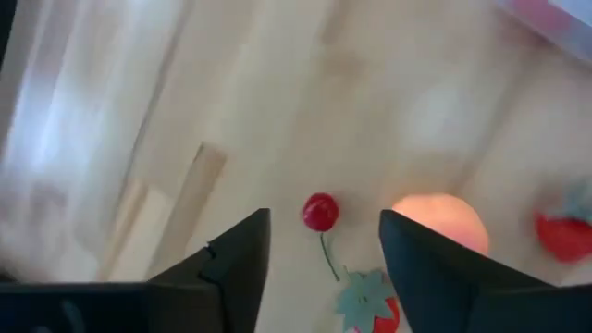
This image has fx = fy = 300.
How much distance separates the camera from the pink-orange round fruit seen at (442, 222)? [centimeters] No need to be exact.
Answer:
16cm
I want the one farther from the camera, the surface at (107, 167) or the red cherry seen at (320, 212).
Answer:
the surface at (107, 167)
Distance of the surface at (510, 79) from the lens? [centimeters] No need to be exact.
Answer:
17cm
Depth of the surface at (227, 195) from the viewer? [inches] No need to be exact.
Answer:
9in
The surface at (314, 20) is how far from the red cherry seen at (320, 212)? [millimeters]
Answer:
123mm
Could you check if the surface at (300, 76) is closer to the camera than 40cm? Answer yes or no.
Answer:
yes
